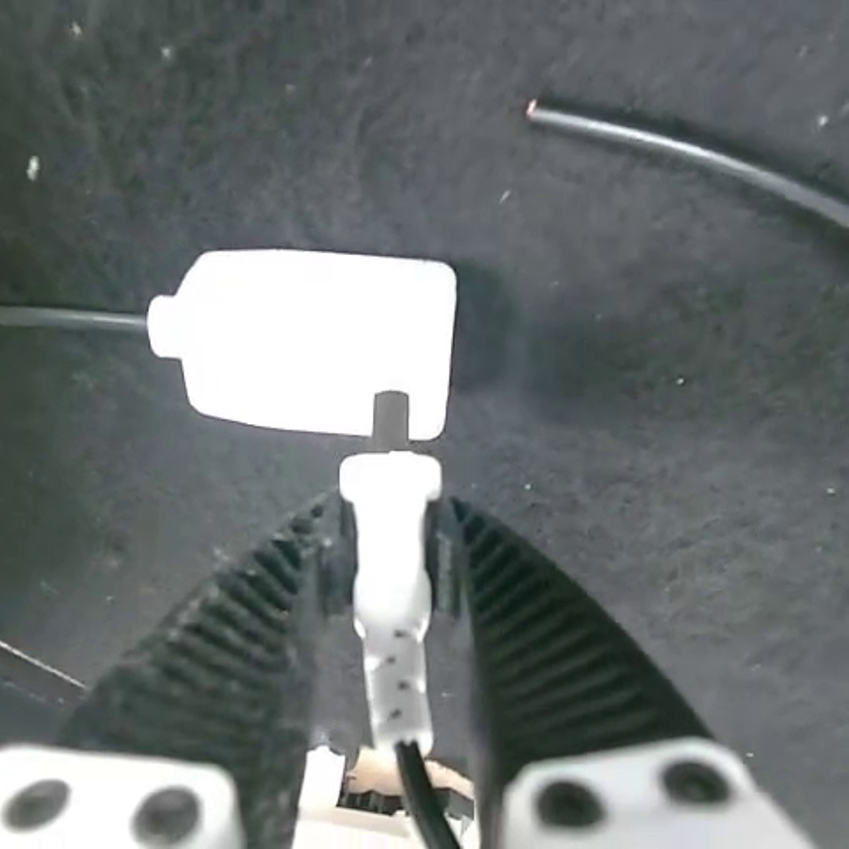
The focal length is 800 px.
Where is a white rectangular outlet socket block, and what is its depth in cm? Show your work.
Location: (290, 340)
Edges: (149, 329), (449, 352)
Size in pixels = sqrt((449 - 149)**2 + (352 - 329)**2) = 301 px
Actual size ~ 5.0 cm
Distance from the camera = focal length * actual size / size in pixels = 800 * 5.0 / 301 = 13.3 cm
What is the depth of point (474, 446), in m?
0.176
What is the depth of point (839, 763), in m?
0.240
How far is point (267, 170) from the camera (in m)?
0.141
